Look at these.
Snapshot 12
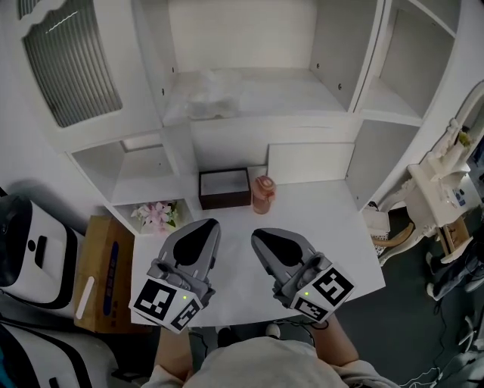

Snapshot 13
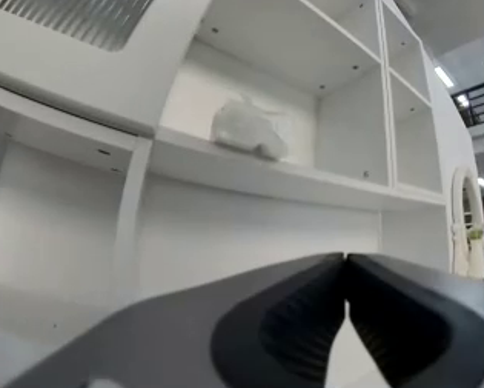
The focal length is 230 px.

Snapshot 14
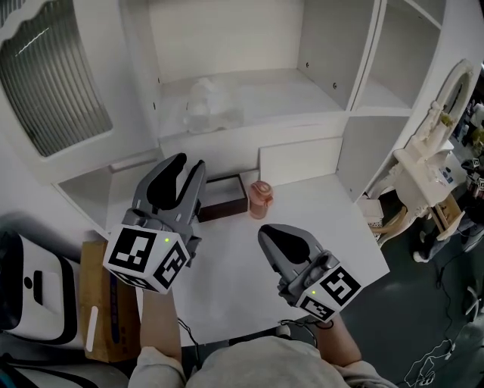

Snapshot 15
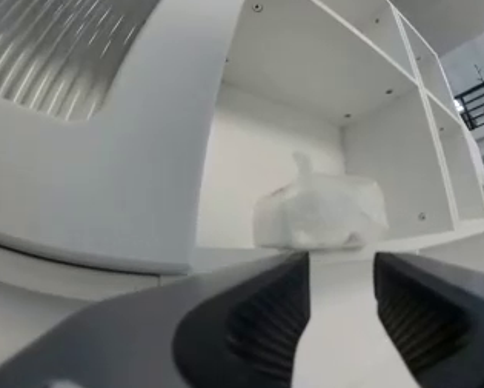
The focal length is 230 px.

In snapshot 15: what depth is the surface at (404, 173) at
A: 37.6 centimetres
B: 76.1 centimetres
A
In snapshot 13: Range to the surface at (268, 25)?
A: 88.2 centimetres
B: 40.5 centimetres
B
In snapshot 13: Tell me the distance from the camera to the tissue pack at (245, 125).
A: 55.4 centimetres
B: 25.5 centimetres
B
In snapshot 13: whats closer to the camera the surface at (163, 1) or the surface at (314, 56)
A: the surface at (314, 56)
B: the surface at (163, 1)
B
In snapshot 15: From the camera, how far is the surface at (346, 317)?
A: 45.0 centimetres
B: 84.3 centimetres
A
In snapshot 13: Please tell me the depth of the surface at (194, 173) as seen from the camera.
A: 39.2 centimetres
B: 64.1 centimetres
A
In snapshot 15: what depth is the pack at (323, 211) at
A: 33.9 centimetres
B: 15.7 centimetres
B
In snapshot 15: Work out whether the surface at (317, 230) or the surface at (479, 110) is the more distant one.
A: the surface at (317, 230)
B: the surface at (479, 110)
B
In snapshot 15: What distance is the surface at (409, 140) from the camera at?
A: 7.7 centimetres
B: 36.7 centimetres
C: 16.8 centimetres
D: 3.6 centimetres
B
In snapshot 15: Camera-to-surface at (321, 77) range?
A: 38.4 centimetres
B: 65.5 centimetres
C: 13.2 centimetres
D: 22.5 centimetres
A
